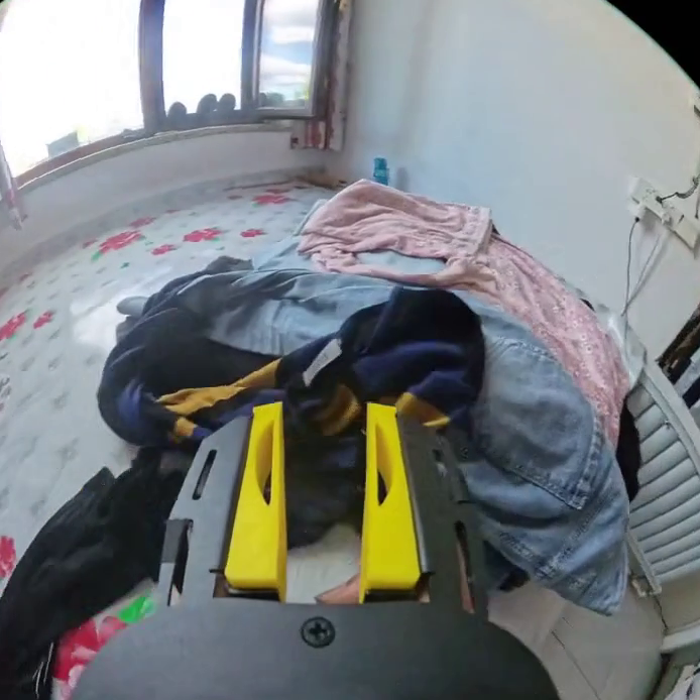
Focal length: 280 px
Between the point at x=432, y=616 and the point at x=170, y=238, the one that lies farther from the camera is the point at x=170, y=238.
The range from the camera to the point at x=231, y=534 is 5.6 cm.
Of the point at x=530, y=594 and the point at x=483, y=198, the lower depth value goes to the point at x=530, y=594.
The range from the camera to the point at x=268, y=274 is 41.6 cm.
